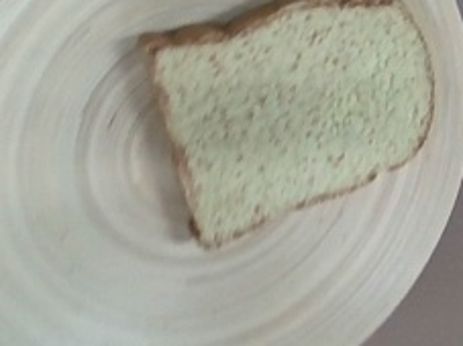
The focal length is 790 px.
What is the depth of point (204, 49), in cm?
37.3
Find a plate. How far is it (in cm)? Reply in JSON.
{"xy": [52, 269], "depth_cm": 39.4}
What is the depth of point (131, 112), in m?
0.39
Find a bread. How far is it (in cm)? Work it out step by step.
Pixel: (300, 98)
Edges: (172, 143), (431, 69)
Span in pixels = √((431 − 172)² + (143 − 69)²) = 269 px
True span ≈ 14.0 cm
Depth = focal length × true span / span in pixels = 790 × 14.0 / 269 = 41.1 cm
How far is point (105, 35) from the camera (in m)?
0.37
